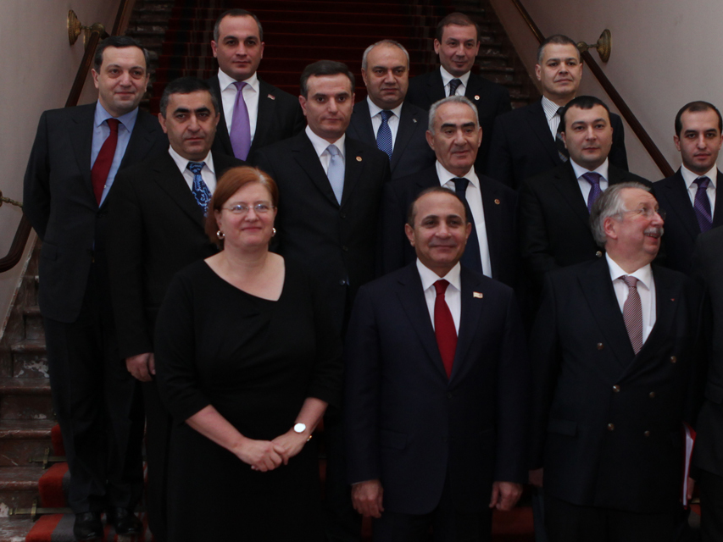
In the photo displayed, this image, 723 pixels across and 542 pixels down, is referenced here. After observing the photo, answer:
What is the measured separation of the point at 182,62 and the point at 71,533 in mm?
4713

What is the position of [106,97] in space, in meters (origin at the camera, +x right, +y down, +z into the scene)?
(-0.87, -0.59, 3.44)

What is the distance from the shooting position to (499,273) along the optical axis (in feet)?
10.8

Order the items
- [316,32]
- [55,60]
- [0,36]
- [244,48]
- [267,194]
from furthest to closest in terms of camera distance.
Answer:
[316,32], [55,60], [0,36], [244,48], [267,194]

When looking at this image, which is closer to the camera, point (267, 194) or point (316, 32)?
point (267, 194)

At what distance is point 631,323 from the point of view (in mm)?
2800

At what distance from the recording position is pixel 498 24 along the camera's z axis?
8.40m

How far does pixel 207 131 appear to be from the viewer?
3.17 m

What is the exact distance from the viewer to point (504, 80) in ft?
24.8

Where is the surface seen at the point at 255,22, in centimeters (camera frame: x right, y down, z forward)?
(-39, -91, 371)

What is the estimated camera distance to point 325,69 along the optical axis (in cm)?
333

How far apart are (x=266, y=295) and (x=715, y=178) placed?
1.78 meters

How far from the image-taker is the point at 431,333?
2.74 meters

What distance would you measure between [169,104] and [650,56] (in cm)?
290

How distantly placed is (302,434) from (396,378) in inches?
12.0

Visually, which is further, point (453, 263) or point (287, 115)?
point (287, 115)

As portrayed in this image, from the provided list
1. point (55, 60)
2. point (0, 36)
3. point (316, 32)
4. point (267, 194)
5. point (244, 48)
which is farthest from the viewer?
point (316, 32)

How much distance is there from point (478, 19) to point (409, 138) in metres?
5.47

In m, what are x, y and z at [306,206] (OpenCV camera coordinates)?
(-0.18, -0.21, 3.22)

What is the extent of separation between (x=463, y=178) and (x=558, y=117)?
2.48 ft

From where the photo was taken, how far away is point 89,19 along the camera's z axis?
650 cm

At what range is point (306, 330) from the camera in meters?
2.69

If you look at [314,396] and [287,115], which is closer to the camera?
[314,396]
